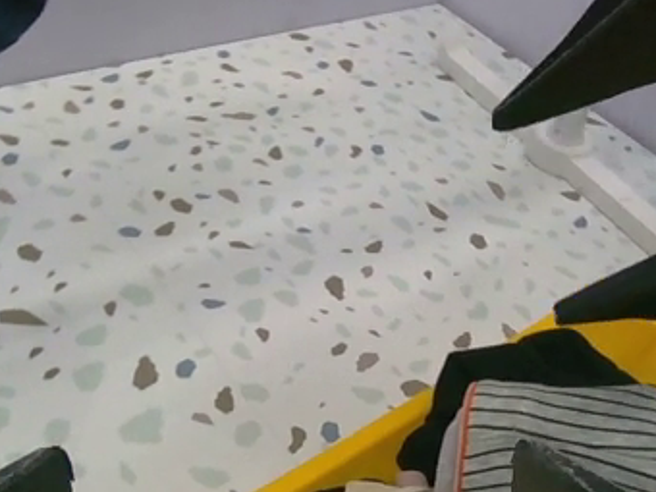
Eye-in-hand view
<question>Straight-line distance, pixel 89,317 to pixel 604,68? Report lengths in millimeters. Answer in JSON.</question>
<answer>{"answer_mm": 349}</answer>
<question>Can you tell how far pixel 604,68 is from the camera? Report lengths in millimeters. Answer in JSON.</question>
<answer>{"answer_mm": 288}</answer>
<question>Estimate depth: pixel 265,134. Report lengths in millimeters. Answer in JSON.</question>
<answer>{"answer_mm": 683}</answer>
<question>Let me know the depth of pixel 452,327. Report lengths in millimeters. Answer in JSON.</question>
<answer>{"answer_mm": 544}</answer>
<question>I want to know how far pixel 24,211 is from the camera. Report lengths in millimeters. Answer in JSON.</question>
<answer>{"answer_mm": 557}</answer>
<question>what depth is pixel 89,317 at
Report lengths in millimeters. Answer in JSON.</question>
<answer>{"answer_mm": 492}</answer>
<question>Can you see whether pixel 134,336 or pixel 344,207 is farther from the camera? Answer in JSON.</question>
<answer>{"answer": "pixel 344,207"}</answer>
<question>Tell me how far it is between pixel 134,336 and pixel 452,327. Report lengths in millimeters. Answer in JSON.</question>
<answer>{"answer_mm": 224}</answer>
